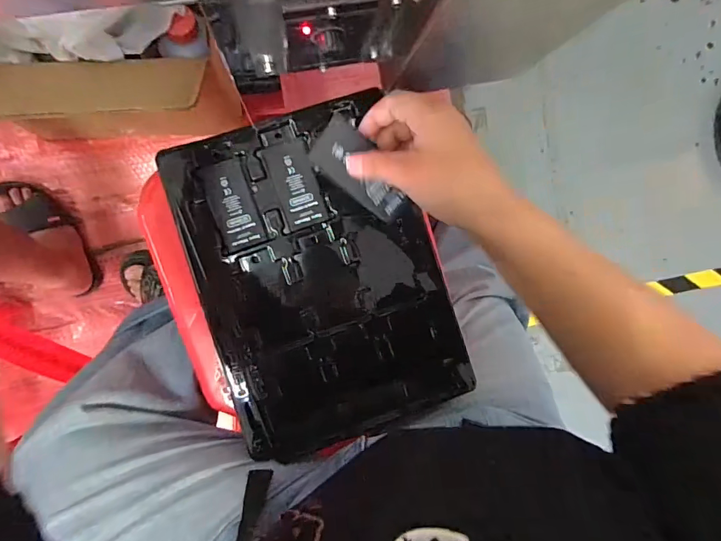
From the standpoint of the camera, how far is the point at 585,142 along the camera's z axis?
1.06m

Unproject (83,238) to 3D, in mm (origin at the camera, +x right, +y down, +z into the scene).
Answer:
(-571, -66, 888)

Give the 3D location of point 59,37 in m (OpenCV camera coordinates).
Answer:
(-0.380, -0.294, 0.544)

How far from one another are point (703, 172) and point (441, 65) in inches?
30.60

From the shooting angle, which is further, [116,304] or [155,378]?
[116,304]

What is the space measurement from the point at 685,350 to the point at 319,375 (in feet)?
1.02

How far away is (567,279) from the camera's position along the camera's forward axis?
0.917ft

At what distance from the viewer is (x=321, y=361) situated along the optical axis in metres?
0.45

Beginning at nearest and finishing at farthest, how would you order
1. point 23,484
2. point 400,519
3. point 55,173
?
point 400,519 → point 23,484 → point 55,173

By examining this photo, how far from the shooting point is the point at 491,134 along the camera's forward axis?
1015 millimetres

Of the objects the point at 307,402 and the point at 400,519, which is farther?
the point at 307,402

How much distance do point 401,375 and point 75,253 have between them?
726 millimetres

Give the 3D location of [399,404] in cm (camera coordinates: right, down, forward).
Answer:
(4.2, 14.5, 46.8)

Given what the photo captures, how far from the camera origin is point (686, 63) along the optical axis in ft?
3.43

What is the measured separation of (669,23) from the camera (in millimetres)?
1029

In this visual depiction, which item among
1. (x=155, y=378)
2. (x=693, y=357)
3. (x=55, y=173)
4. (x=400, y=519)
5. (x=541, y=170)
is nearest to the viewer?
(x=693, y=357)

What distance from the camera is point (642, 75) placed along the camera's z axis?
105.6 centimetres

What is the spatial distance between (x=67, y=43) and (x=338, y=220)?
1.436ft

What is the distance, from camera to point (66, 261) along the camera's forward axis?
0.82m

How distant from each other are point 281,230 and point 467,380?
252mm

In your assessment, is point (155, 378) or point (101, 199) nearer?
point (155, 378)

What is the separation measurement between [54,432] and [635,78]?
1.33 metres

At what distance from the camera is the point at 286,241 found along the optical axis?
0.43m
